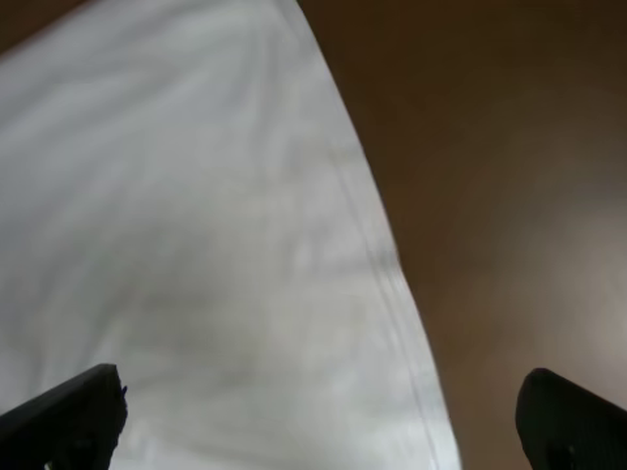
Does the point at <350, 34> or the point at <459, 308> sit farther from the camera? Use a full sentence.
Of the point at <350, 34> and the point at <459, 308>, the one sitting further away is the point at <459, 308>.

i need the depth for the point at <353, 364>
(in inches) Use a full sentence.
Relative to the camera, the point at <353, 364> sits at a depth of 13.5 inches.

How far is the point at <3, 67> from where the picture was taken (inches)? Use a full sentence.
From the lens, the point at <3, 67> is about 12.4 inches away.

